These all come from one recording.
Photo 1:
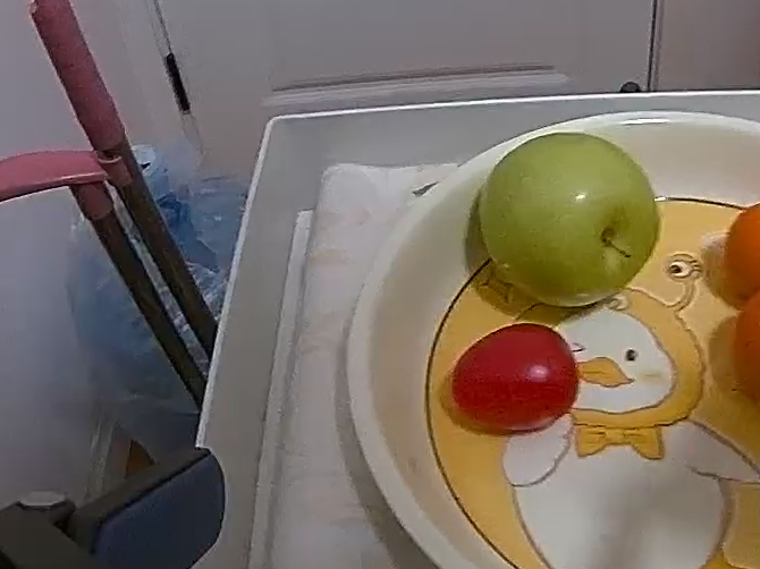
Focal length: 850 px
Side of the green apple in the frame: right.
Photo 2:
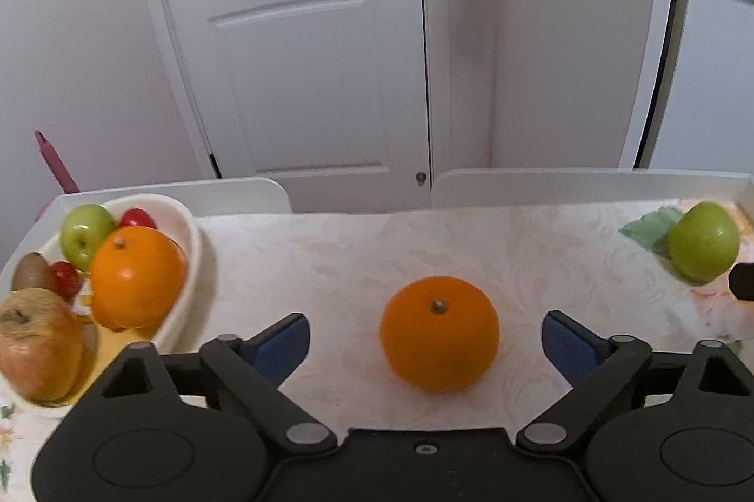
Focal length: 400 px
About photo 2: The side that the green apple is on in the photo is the right.
